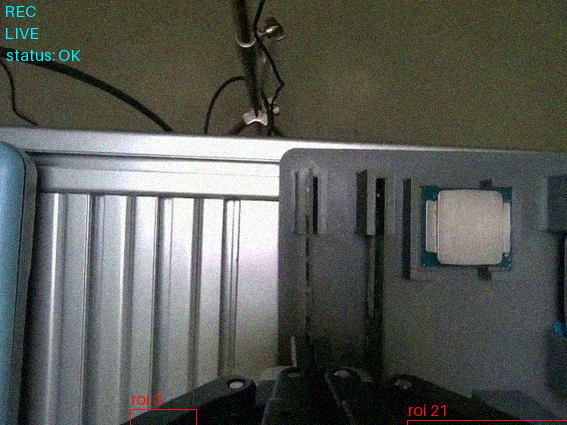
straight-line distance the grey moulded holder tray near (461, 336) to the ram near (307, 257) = 10 centimeters.
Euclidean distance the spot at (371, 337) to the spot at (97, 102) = 112 centimeters.
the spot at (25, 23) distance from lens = 104 centimeters.
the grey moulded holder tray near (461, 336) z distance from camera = 20 centimeters.
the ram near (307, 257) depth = 20 centimeters.
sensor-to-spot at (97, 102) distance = 104 centimeters.
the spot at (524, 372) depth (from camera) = 21 centimeters.
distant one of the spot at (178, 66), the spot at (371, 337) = The spot at (178, 66).
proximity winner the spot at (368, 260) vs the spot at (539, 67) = The spot at (368, 260).
